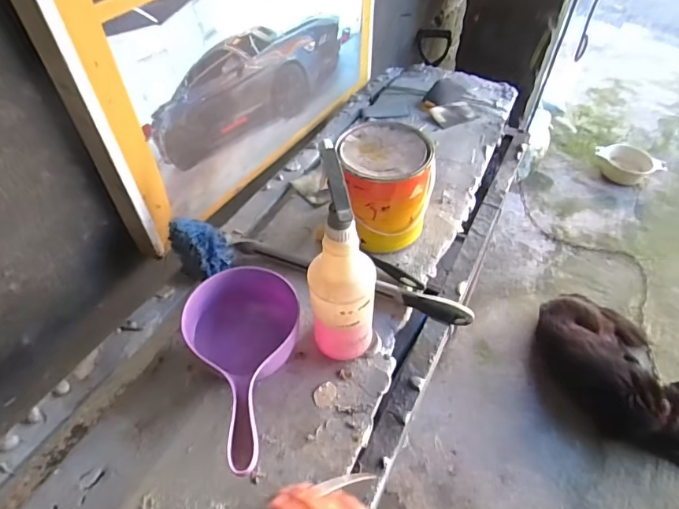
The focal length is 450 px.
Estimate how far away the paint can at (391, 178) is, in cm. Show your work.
Endpoints: (385, 119), (385, 253)
Physical span ≈ 23.0 cm
Span in the image = 253 - 119 = 134 px
Depth = focal length · physical span / span in the image = 450 · 23.0 / 134 = 77.2 cm
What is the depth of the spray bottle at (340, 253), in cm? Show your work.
Endpoints: (330, 139), (330, 358)
Physical span ≈ 27.0 cm
Span in the image = 358 - 139 = 219 px
Depth = focal length · physical span / span in the image = 450 · 27.0 / 219 = 55.5 cm
